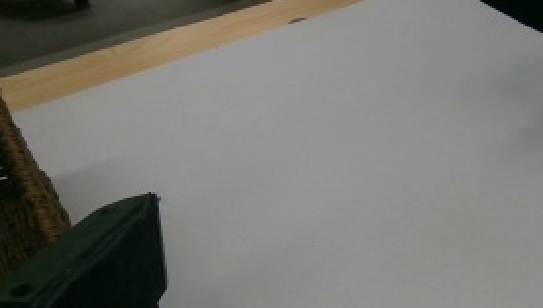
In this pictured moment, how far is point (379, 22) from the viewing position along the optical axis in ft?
1.861

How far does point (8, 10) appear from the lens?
1801 millimetres

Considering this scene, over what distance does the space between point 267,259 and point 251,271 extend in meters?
0.015

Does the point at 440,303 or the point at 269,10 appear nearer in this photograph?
the point at 440,303

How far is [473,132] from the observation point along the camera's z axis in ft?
1.356

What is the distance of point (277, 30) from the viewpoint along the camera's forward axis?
21.54 inches

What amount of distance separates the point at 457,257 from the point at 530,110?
229 mm

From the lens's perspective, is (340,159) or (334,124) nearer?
(340,159)

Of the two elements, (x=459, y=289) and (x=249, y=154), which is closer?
(x=459, y=289)

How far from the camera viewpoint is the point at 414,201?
1.151 ft

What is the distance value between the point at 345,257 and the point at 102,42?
1574 mm

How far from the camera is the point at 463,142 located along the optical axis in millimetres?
404

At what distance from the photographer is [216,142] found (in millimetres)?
403

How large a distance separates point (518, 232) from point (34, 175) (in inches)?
13.40

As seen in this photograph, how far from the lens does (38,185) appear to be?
0.219m

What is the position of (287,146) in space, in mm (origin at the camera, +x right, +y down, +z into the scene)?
(16, -7, 399)

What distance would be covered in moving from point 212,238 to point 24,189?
0.462 feet

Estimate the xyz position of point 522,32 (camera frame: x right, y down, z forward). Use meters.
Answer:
(0.346, -0.169, 0.561)

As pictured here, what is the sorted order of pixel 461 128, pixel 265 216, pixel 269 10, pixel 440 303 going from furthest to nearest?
pixel 269 10, pixel 461 128, pixel 265 216, pixel 440 303

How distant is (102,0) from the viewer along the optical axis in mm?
1876

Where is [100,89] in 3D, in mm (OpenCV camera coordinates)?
(-171, -65, 458)

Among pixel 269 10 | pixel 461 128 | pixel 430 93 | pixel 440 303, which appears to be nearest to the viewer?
pixel 440 303

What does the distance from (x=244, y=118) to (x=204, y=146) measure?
0.168 ft
